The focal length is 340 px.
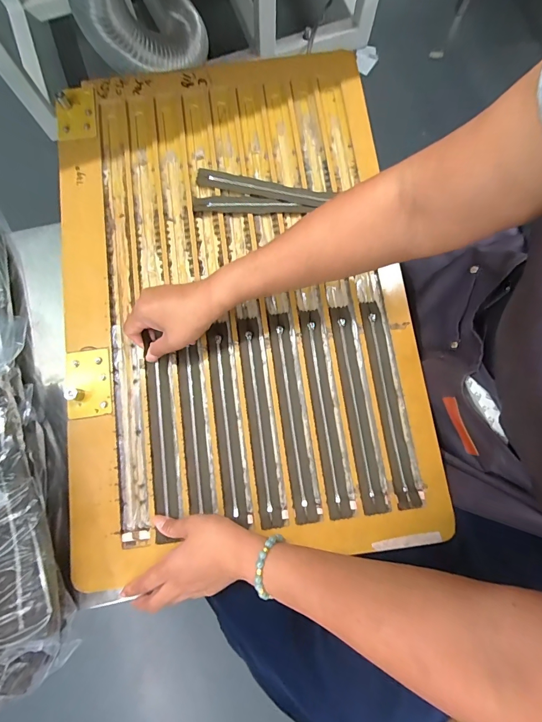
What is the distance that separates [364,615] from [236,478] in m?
0.197

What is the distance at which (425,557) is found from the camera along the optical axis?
15.59 inches

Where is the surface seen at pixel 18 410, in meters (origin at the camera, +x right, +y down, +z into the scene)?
(-0.294, 0.057, 0.400)

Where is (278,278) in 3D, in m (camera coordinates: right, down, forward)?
(0.008, -0.086, 0.356)

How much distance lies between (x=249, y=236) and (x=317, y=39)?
3.452 feet

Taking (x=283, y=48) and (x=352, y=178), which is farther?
(x=283, y=48)

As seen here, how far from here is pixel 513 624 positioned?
0.227m

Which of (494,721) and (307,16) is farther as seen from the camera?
(307,16)

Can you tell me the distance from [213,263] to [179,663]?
4.443 feet

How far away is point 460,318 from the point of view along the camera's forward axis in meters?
0.428

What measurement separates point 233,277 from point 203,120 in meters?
0.311

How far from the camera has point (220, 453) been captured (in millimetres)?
425

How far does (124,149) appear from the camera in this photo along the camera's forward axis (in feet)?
1.642

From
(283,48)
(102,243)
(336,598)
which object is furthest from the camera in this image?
(283,48)

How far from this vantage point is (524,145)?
217 millimetres

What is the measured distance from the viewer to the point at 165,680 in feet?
3.665

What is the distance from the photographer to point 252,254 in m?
0.363

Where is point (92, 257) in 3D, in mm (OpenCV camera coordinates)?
(-243, -141, 467)

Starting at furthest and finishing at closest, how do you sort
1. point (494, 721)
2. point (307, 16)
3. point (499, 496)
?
point (307, 16) > point (499, 496) > point (494, 721)

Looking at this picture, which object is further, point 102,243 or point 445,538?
point 102,243

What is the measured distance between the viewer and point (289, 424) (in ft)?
1.424

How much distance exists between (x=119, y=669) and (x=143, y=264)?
1.346 m

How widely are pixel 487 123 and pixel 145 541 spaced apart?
508mm
